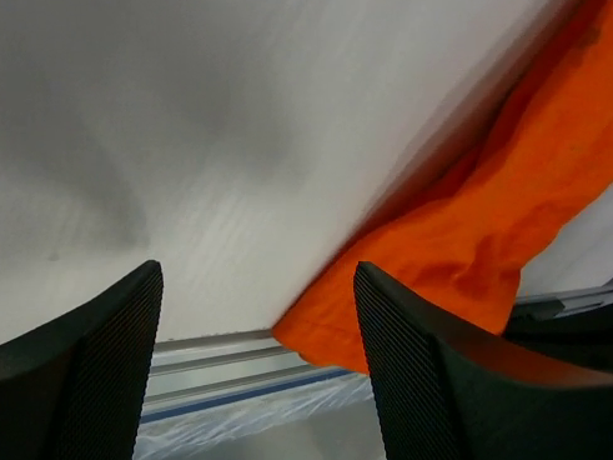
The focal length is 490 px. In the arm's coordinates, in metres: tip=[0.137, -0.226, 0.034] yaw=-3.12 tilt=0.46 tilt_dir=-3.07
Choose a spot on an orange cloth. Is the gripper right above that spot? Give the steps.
Orange cloth: at (583, 114)
Where the gripper would land: (223, 218)
Error right in the picture ≈ 0.143 m
Error up in the picture ≈ 0.009 m
Picture right, in the arm's axes = (cos(yaw), sin(yaw)) = (cos(-3.12), sin(-3.12)) = (-1.000, -0.022)
Picture up, in the arm's axes = (-sin(yaw), cos(yaw)) = (0.022, -1.000)
Move = error right · picture right + error up · picture up = 0.143 · (-1.000, -0.022) + 0.009 · (0.022, -1.000) = (-0.143, -0.012) m
Target = tip + move = (0.137, -0.226) + (-0.143, -0.012) = (-0.006, -0.238) m
Distance to move = √((-0.143)² + (-0.012)²) = 0.144 m
Lined up (within 0.02 m)? 0.144 ≥ 0.02, so no
